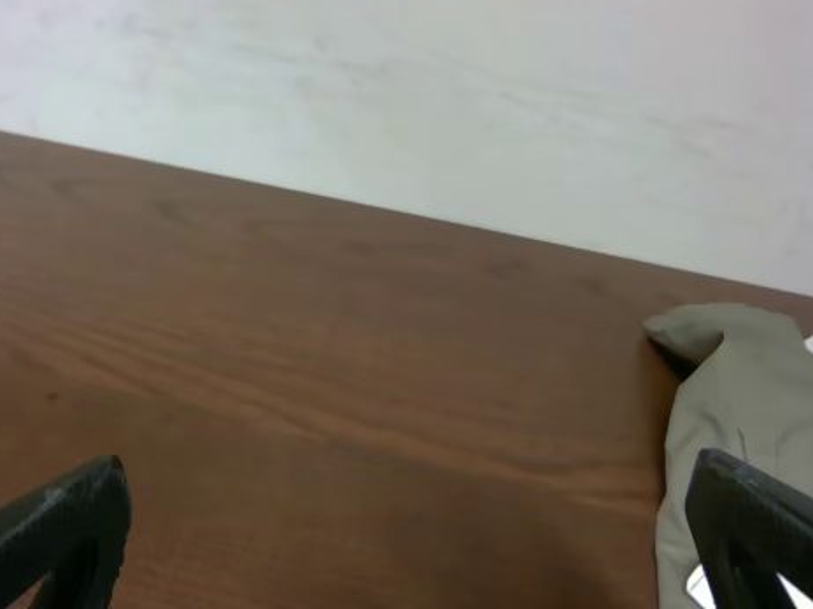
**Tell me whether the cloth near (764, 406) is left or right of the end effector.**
I'm going with right.

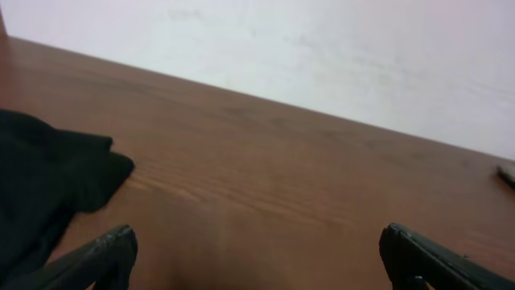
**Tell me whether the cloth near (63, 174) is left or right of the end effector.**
I'm going with left.

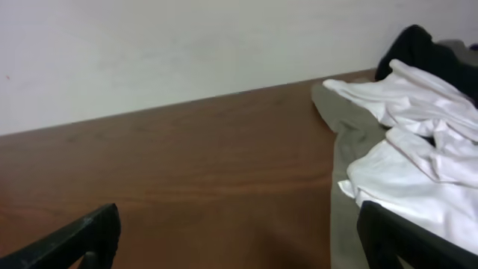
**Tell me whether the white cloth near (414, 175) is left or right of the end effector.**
I'm going with right.

